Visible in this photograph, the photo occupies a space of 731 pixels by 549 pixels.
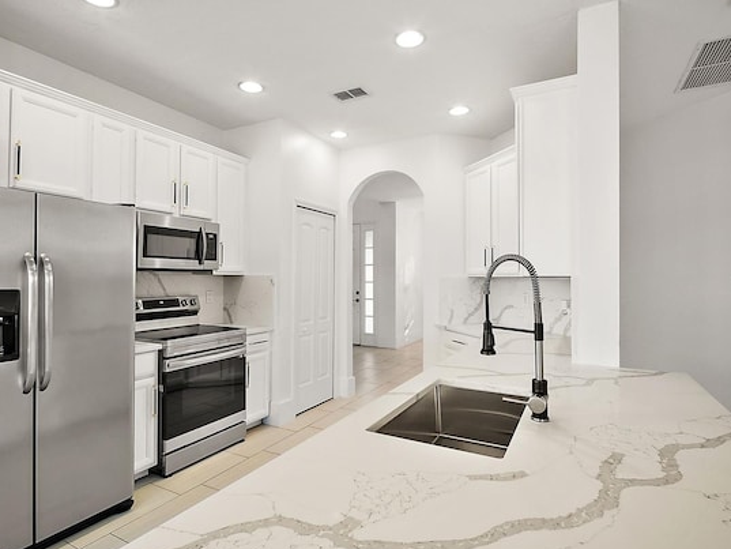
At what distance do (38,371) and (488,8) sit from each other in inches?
112

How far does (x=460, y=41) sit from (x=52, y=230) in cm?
244

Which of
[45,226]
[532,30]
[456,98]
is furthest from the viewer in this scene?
[456,98]

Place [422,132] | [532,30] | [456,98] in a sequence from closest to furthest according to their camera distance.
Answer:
[532,30]
[456,98]
[422,132]

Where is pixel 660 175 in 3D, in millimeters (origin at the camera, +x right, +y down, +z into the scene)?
(2406, -810, 3643)

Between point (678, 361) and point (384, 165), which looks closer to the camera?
point (678, 361)

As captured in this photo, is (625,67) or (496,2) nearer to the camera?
(496,2)

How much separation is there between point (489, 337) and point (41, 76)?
10.1ft

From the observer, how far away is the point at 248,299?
3860mm

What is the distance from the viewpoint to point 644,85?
10.1 ft

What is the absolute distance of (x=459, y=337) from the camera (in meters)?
3.75

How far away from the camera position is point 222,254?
3.60m

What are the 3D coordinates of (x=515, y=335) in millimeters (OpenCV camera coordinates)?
(1133, 468, 3331)

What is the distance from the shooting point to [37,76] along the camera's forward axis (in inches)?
104

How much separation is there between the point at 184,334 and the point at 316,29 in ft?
7.09

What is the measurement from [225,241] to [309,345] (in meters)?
1.31

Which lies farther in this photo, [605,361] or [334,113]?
[334,113]

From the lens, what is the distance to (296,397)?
158 inches

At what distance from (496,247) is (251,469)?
2.58 metres

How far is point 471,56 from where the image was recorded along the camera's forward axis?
278 centimetres

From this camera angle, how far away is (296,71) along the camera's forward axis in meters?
2.94

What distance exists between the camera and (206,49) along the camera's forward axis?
2636 millimetres

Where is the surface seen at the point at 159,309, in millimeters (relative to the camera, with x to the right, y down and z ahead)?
(-1586, 274, 3259)
